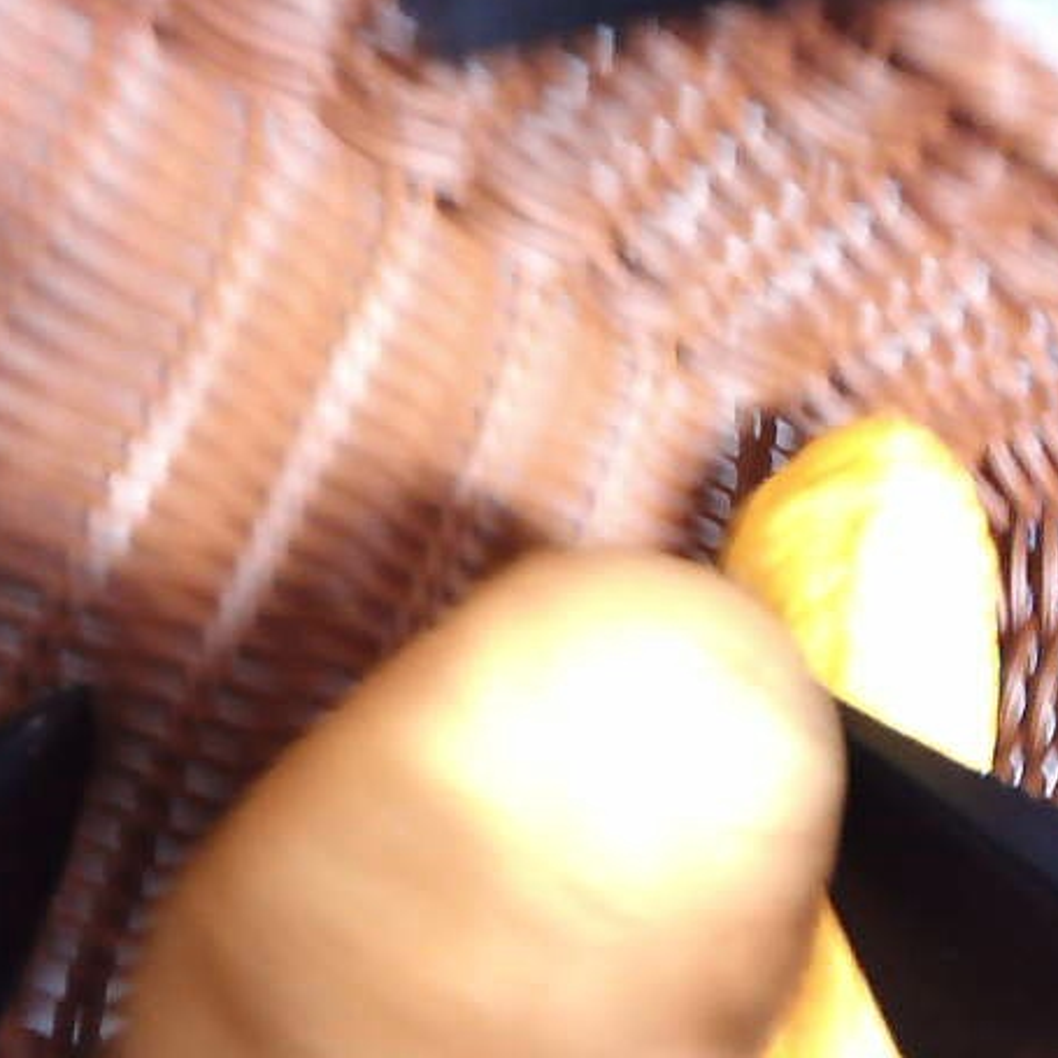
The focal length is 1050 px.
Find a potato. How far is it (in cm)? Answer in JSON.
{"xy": [559, 873], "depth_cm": 8.6}
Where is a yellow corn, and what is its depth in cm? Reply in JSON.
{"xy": [884, 573], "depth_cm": 13.8}
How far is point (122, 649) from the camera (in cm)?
13.5
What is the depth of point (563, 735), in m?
0.089
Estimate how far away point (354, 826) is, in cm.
8.9
